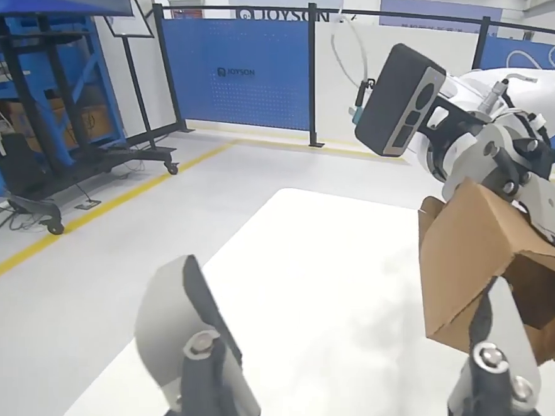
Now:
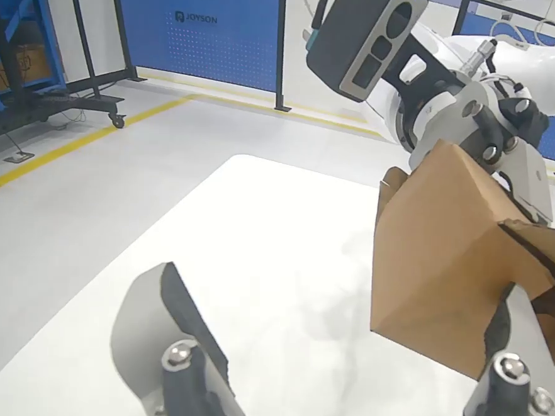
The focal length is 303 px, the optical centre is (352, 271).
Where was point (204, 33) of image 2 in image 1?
[244, 85]
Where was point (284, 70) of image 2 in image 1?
[315, 110]
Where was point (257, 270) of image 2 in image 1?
[307, 286]
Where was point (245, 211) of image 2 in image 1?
[292, 237]
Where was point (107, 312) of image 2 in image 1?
hidden
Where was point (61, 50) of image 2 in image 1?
[120, 109]
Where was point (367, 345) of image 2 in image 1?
[410, 350]
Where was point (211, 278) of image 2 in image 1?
[268, 295]
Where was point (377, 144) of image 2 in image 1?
[408, 169]
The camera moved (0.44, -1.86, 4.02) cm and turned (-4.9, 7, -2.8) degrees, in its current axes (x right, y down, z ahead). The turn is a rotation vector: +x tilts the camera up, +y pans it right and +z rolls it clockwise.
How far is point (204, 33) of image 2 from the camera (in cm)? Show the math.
In image 1: (244, 85)
Lens distortion: too large to triangulate
Depth ≈ 259.6 cm
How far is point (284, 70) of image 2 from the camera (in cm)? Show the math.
In image 1: (315, 110)
Lens distortion: too large to triangulate
Depth ≈ 273.2 cm
